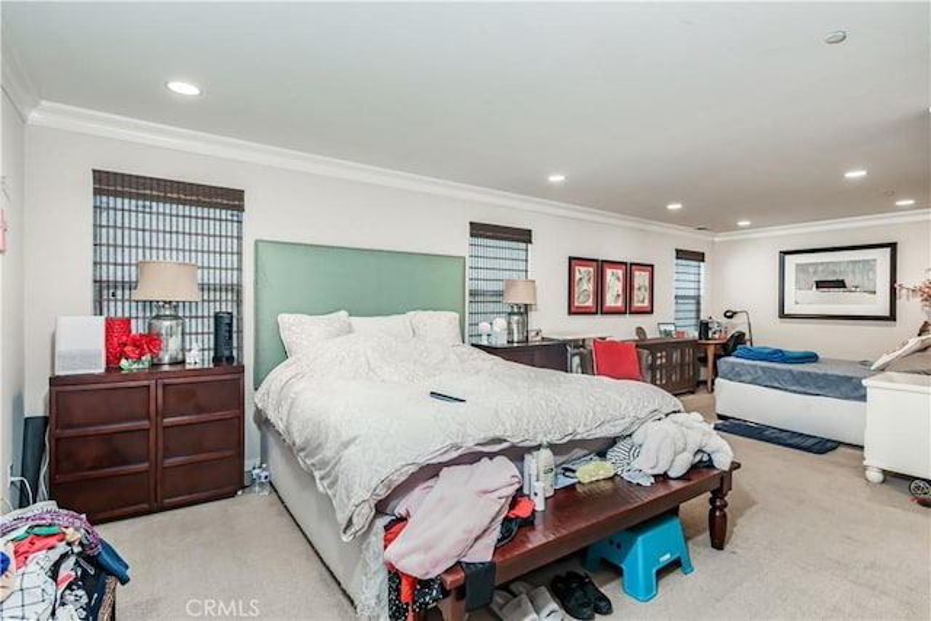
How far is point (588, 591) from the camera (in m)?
2.04
